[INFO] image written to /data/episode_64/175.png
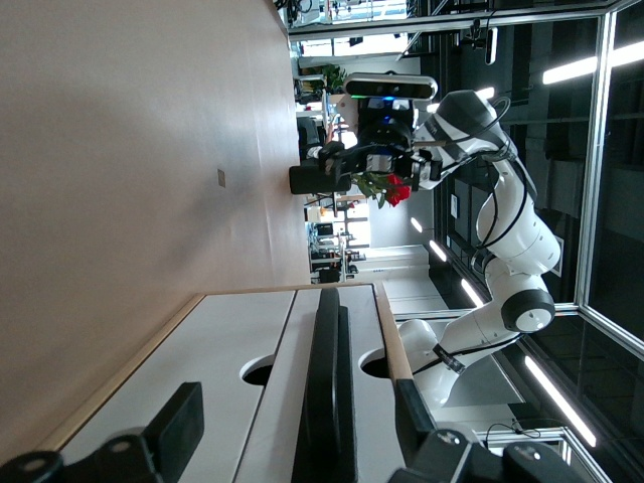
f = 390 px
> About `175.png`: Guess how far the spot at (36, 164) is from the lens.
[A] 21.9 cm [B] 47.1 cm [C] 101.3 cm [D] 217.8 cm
A
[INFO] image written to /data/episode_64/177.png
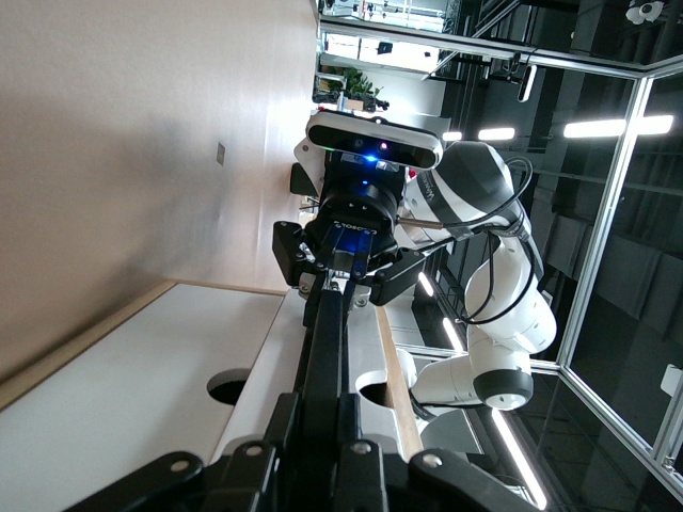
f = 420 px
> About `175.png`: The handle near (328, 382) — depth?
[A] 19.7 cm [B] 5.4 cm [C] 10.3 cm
A
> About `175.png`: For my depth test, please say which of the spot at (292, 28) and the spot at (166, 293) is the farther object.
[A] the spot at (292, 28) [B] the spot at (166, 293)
A
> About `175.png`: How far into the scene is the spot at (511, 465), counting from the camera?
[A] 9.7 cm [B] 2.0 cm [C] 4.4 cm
A
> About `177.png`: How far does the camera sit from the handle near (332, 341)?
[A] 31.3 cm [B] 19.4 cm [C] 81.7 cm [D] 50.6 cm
B
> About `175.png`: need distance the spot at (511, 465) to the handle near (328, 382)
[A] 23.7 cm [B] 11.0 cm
B
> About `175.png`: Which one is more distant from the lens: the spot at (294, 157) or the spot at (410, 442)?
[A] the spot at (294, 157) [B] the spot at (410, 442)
A
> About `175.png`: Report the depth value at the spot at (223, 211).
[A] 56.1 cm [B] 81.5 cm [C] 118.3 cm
A
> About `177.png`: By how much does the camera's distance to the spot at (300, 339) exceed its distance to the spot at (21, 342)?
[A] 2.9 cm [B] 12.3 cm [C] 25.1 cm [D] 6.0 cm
D
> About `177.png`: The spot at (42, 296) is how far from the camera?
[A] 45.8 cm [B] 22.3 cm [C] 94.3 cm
B
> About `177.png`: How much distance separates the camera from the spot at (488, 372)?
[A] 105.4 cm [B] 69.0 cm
B
